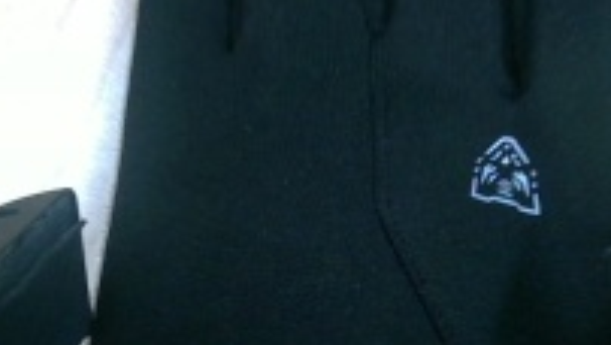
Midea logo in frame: 0
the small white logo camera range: 124 millimetres
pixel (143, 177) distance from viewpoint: 116 millimetres
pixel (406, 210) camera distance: 120 millimetres
